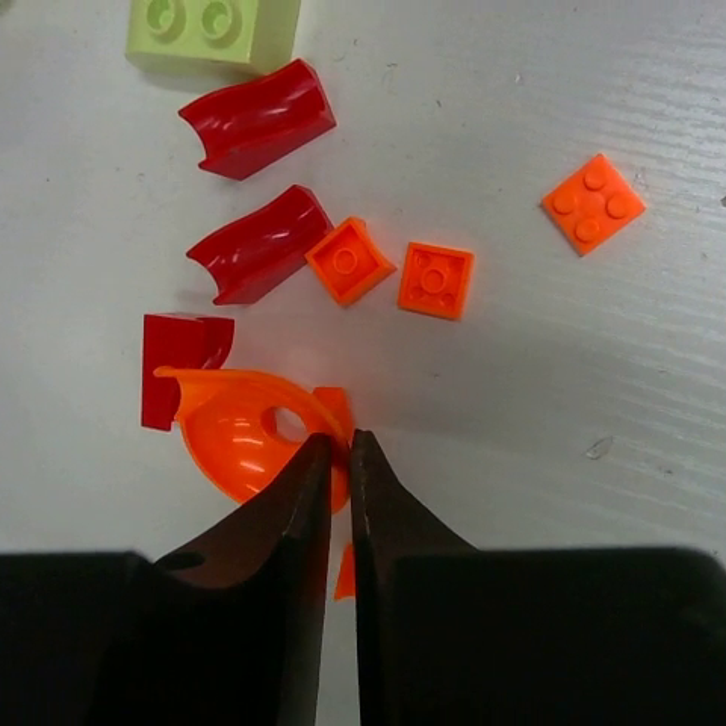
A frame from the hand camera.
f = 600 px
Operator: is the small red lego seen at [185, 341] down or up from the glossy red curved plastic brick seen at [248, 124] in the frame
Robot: down
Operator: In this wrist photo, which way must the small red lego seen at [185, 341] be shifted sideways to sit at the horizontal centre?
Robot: right
